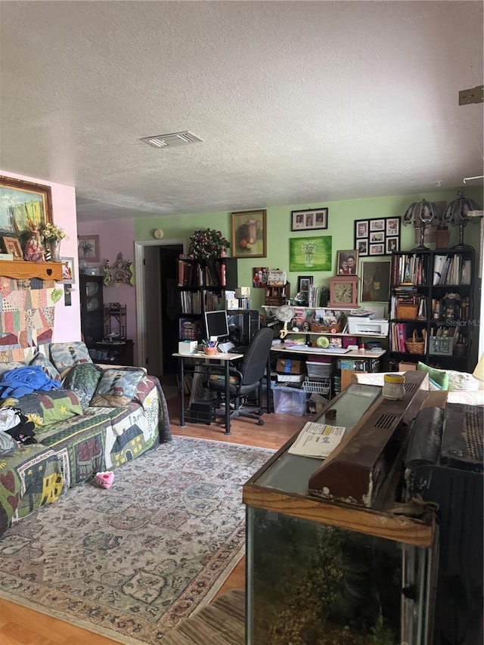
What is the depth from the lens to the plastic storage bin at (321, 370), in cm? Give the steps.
Opposite edges: (306, 369), (332, 371)
True size parallel to the image plane ≈ 28.4 cm
Size in the image = √((332 - 306)² + (371 - 369)²) = 26 px
Focal length ≈ 440 px
Depth = focal length · true size / size in the image = 440 · 28.4 / 26 = 480.6 cm
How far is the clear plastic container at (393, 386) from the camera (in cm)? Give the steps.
Opposite edges: (394, 373), (394, 400)
True size parallel to the image plane ≈ 9.6 cm
Size in the image = 400 - 373 = 27 px
Depth = focal length · true size / size in the image = 440 · 9.6 / 27 = 156.4 cm
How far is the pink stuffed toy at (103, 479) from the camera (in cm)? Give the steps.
Opposite edges: (93, 479), (114, 479)
True size parallel to the image plane ≈ 14.4 cm
Size in the image = 114 - 93 = 21 px
Depth = focal length · true size / size in the image = 440 · 14.4 / 21 = 301.7 cm
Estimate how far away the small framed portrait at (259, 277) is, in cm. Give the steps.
Opposite edges: (260, 267), (260, 288)
True size parallel to the image plane ≈ 25.8 cm
Size in the image = 288 - 267 = 21 px
Depth = focal length · true size / size in the image = 440 · 25.8 / 21 = 540.6 cm
